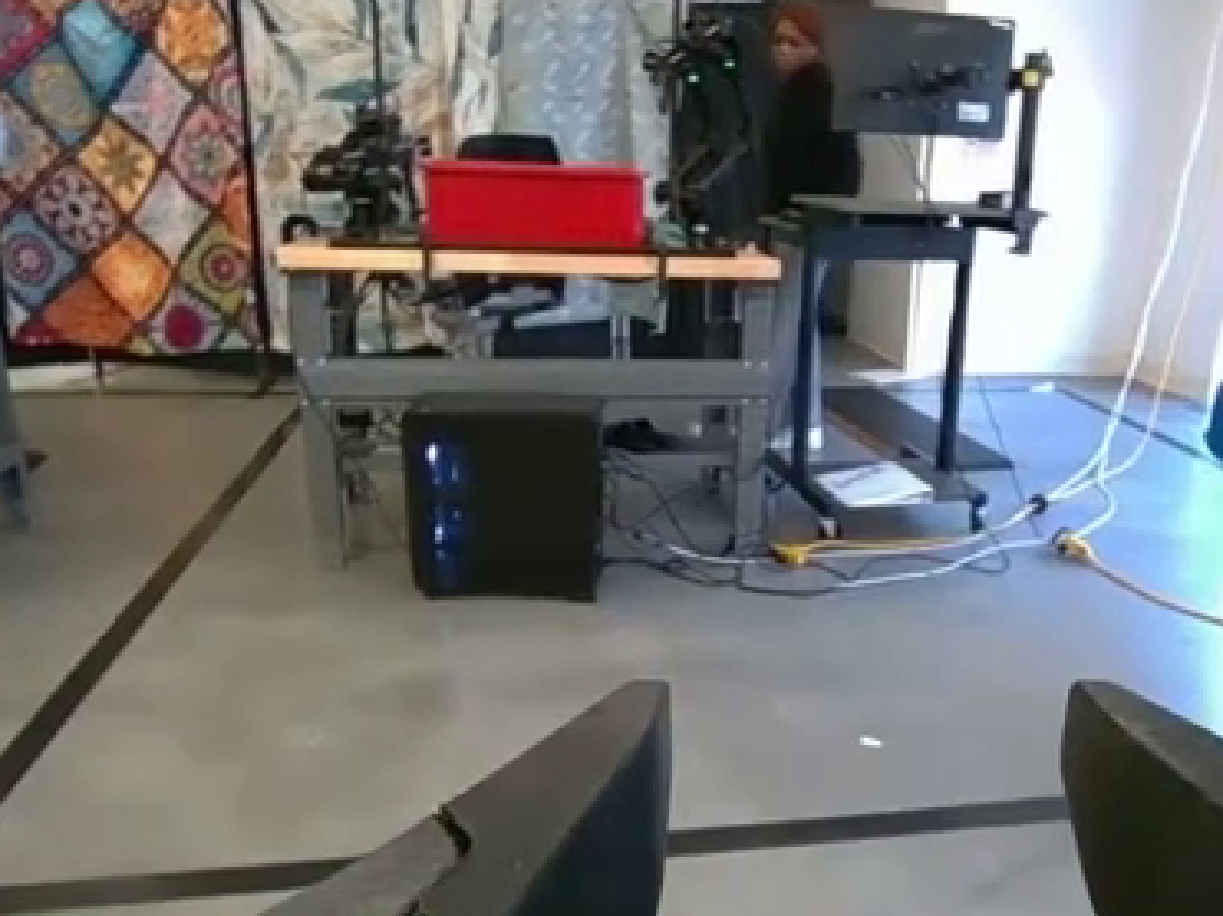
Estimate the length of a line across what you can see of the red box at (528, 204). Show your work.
Actual span ≈ 53.3 cm
Edge pixels: (425, 202), (643, 208)
Span in pixels = √((643 - 425)² + (208 - 202)²) = 218 px
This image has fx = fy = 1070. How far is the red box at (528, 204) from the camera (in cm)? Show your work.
Depth = focal length × actual span / span in pixels = 1070 × 53.3 / 218 = 261.6 cm
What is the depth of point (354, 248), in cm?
256.0
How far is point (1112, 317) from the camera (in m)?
5.26
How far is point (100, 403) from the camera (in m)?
4.41
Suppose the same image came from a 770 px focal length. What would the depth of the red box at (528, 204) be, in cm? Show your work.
Depth = focal length × actual span / span in pixels = 770 × 53.3 / 218 = 188.3 cm
